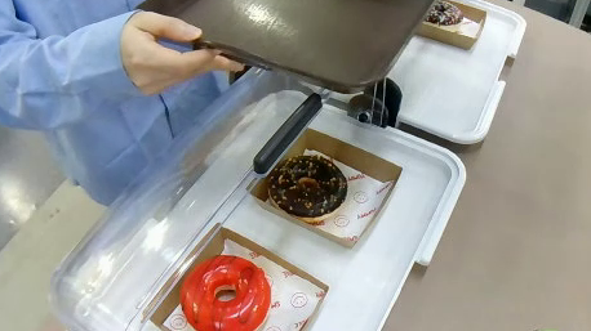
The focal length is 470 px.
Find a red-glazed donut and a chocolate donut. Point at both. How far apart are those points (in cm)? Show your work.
Red-glazed donut: pixel (229, 320), depth ≈ 42.5 cm
Chocolate donut: pixel (306, 184), depth ≈ 54.4 cm
Gap across the image ≈ 14.9 cm
Depth gap = 54.4 − 42.5 = 11.9 cm
Total distance = √(gap across the image² + depth gap²) = √(14.9² + 11.9²) = 19.1 cm
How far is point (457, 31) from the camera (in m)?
0.79
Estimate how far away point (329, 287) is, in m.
0.47
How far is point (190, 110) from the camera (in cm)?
65.9
